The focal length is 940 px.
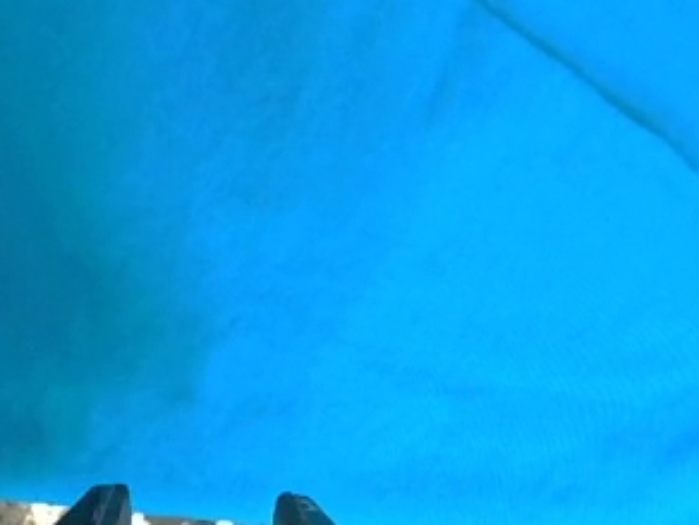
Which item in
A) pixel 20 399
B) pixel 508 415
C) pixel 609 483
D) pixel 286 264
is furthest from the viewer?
pixel 609 483

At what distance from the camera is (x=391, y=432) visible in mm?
205

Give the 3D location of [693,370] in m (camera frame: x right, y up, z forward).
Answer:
(0.093, -0.030, 0.267)

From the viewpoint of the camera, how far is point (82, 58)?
5.24 inches

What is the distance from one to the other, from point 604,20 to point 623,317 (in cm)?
7.5

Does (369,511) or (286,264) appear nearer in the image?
(286,264)

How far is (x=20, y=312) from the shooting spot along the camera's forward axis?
14.0 cm

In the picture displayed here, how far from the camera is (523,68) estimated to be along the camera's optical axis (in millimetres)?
185

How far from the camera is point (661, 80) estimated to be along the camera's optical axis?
0.707ft

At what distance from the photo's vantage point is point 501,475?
23.4cm

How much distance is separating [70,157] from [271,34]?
0.121 feet

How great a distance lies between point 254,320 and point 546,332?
0.084 m

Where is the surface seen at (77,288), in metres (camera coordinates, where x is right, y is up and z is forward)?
(-0.043, -0.004, 0.145)

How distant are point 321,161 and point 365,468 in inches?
2.87

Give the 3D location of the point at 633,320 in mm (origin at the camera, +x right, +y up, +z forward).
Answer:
(69, -15, 241)

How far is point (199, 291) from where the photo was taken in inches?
6.29

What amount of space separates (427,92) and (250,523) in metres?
0.091

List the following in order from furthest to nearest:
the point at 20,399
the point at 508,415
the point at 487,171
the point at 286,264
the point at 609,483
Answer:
the point at 609,483
the point at 508,415
the point at 487,171
the point at 286,264
the point at 20,399

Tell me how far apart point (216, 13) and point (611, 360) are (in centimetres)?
14.6

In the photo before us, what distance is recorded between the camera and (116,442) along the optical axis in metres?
0.159

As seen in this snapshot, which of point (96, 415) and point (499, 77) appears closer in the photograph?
point (96, 415)

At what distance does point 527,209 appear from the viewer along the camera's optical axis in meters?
0.203

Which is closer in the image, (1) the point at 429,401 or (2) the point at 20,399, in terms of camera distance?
(2) the point at 20,399
